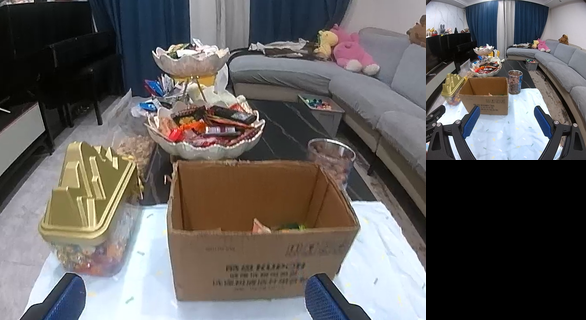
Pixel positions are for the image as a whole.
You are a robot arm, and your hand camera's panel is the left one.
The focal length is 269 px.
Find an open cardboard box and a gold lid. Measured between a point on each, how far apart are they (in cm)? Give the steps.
Open cardboard box: pixel (259, 251), depth ≈ 30.2 cm
Gold lid: pixel (87, 203), depth ≈ 37.1 cm
Difference across the image ≈ 24.0 cm
Depth difference = 37.1 - 30.2 = 6.9 cm
Total distance = sqrt(difference across the image^2 + depth difference^2) = sqrt(24.0^2 + 6.9^2) = 25.0 cm
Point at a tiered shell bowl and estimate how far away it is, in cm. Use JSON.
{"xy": [207, 133], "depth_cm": 57.4}
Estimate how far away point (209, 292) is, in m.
0.362
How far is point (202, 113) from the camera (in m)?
0.669
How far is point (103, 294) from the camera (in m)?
0.392
